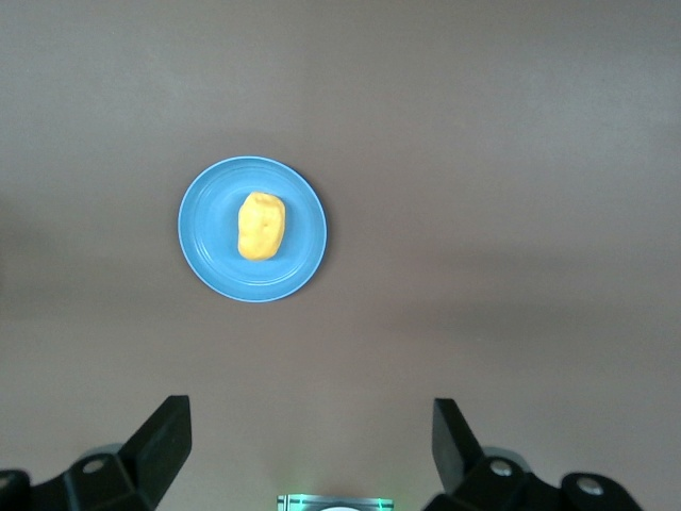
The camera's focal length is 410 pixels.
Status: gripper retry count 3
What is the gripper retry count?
3
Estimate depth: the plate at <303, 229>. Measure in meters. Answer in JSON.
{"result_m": 0.568}
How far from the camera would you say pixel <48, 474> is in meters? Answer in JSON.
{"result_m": 0.674}
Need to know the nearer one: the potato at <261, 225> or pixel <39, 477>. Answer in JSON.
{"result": "potato at <261, 225>"}
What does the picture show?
A lumpy yellow object, perhaps a potato, sits on a round blue plate on a plain grey-brown surface, with black gripper fingers at the bottom edge.
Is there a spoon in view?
No, there isn't.
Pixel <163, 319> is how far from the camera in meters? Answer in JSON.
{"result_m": 0.609}
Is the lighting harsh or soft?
Soft, with faint shadows.
